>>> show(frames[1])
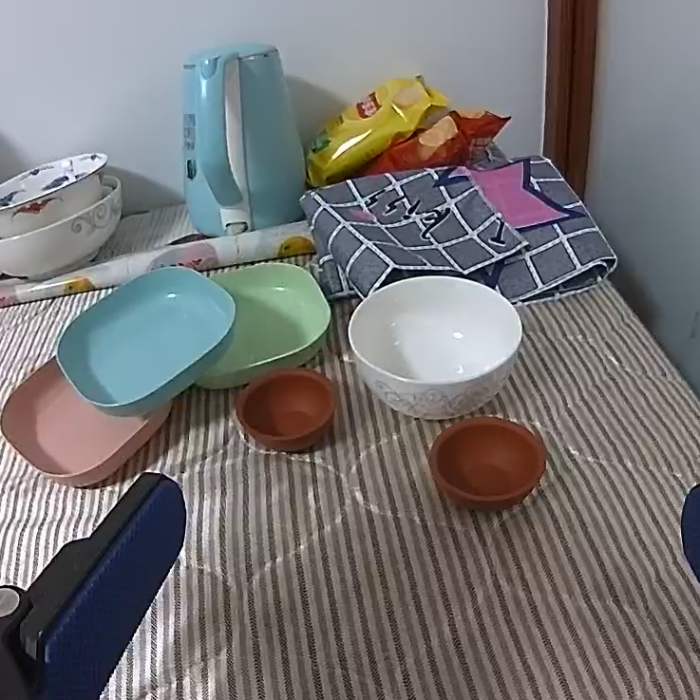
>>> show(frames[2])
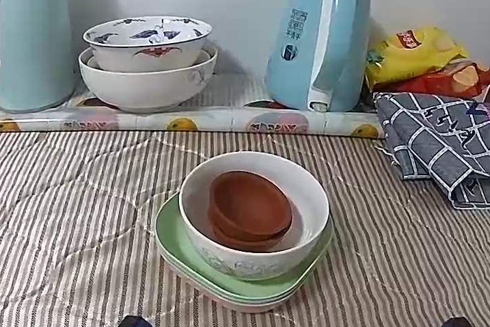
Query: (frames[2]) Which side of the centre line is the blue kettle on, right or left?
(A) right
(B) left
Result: A
